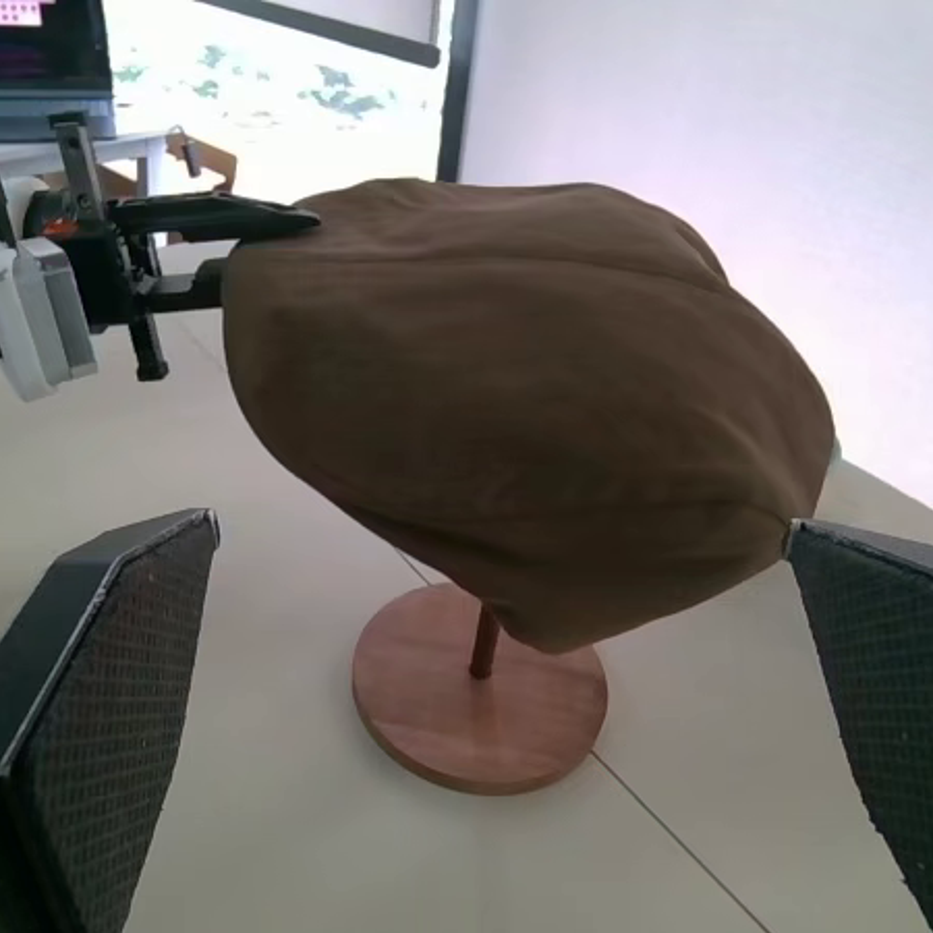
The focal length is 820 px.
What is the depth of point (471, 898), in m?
0.365
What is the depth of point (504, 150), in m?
1.017
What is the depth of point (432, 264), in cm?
29.1
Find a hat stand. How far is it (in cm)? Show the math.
Location: (488, 716)
Edge pixels: (357, 644), (589, 750)
Apparent span = √((589 − 357)² + (750 − 644)²) = 255 px
Real span ≈ 13.8 cm
Depth = focal length × real span / apparent span = 820 × 13.8 / 255 = 44.4 cm
